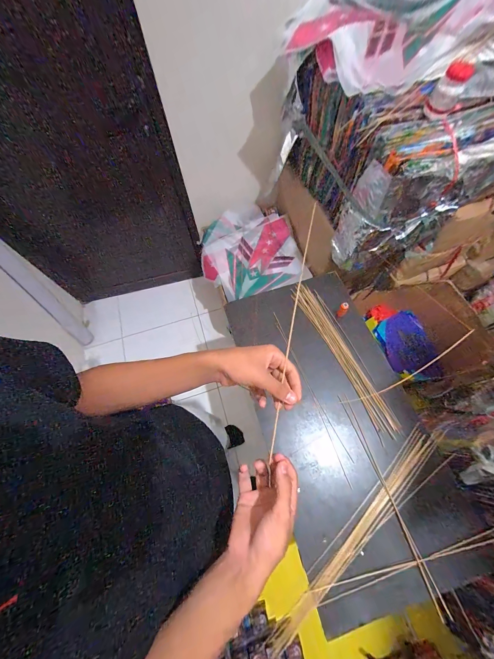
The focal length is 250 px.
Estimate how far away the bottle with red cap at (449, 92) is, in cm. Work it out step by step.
Endpoints: (468, 61), (432, 118)
Real span ~ 15.4 cm
Span in the image = sqrt((468 - 432)**2 + (118 - 61)**2) = 67 px
Depth = focal length * real span / span in the image = 250 * 15.4 / 67 = 57.5 cm
